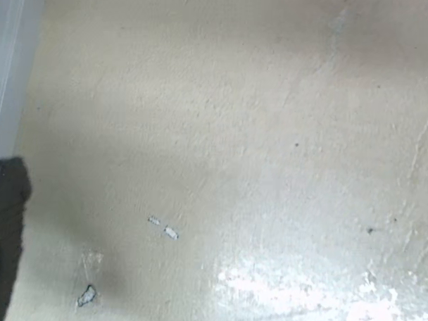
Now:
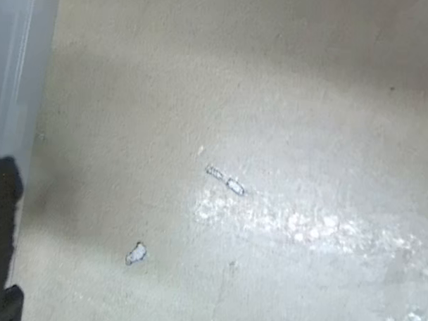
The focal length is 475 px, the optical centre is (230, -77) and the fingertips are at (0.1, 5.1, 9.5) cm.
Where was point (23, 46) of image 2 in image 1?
out of view
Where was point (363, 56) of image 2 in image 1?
[275, 117]
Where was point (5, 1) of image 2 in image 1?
out of view
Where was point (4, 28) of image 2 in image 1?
out of view
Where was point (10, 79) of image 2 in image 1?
out of view
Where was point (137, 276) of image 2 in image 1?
[87, 316]
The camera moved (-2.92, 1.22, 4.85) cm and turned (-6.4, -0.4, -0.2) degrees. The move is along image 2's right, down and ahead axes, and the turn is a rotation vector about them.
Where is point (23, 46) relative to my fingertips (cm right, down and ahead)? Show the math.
Same point in image 1: out of view, so can't triangulate
Depth by eye ≈ 21.5 cm
Right of the camera ≈ -9.4 cm
Down from the camera ≈ 5.2 cm
Offset = (right, down, depth) − fingertips = (-9.4, 5.2, 21.5) − (0.1, 5.1, 9.5) = (-9.5, 0.1, 12.0) cm
Between the fingers? no
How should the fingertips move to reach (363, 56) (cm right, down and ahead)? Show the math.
Same point in image 1: (275, 117)
Lens distortion: small
Without the rotation = (275, 117) rotated by (6.4, 0.4, 0.2) degrees = (276, 58)
Parallax in x = 276 − 363 = -87 px
Pixels from centre = 276 − 230 = 46 px
Depth = (focal length × move right − pixels from centre × move ahead) ÷ parallax = (475 × (-2.92) − 46 × 4.85) ÷ (-87) = (-1387 − 223.1) ÷ (-87) = -1610.1 ÷ (-87) = 18.5 cm
Right of the camera ≈ 5.2 cm
Down from the camera ≈ 4.8 cm
Offset = (right, down, depth) − fingertips = (5.2, 4.8, 18.5) − (0.1, 5.1, 9.5) = (5.1, -0.3, 9.0) cm
Between the fingers? no
